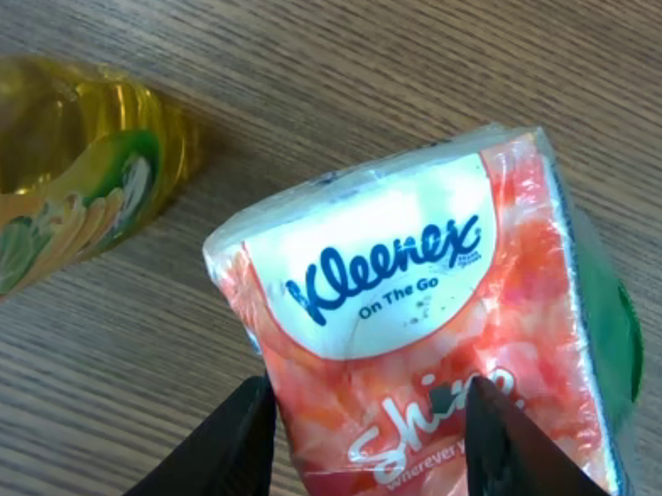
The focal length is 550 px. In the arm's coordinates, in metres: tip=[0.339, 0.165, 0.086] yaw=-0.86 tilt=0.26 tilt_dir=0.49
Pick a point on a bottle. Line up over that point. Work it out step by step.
Bottle: pixel (12, 159)
Going straight down, the gripper lands at: (368, 404)
Gap right in the image ≈ -0.061 m
Gap up in the image ≈ 0.042 m
Image right, in the arm's axes = (cos(yaw), sin(yaw)) = (cos(-0.86), sin(-0.86)) = (0.652, -0.758)
Image up, in the arm's axes = (-sin(yaw), cos(yaw)) = (0.758, 0.652)
Move = gap right × image right + gap up × image up = -0.061 × (0.652, -0.758) + 0.042 × (0.758, 0.652) = (-0.008, 0.074) m
Target = tip + move = (0.339, 0.165) + (-0.008, 0.074) = (0.331, 0.239) m
Length of the move = √((-0.008)² + 0.074²) = 0.074 m
Lined up already (within 0.02 m)? 0.074 ≥ 0.02, so no
